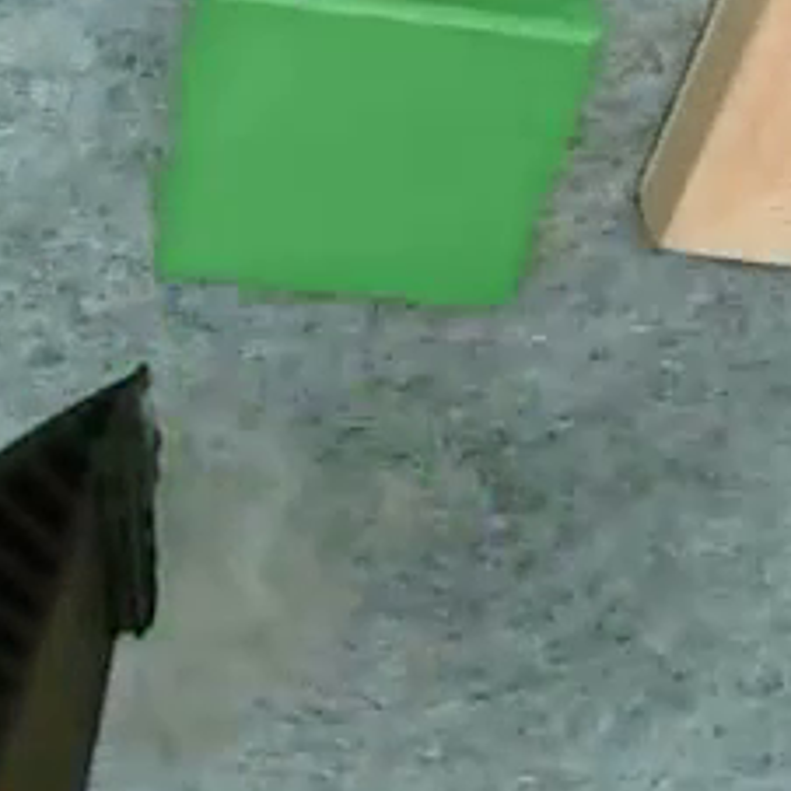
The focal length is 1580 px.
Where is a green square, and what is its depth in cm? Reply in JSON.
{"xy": [369, 134], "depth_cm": 14.0}
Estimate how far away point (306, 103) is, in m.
0.138
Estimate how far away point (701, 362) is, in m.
0.174
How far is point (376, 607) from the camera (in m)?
0.199
